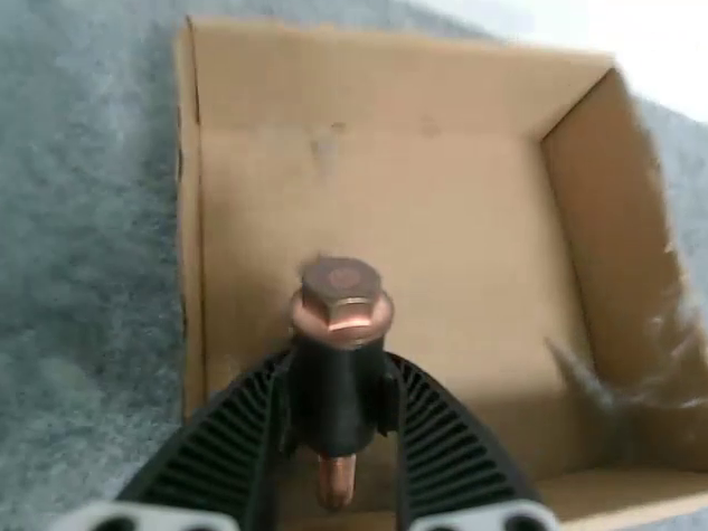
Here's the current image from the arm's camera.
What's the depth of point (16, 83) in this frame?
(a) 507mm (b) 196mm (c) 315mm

b

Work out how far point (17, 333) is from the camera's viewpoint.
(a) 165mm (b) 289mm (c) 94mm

a

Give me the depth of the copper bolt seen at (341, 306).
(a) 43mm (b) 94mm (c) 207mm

b

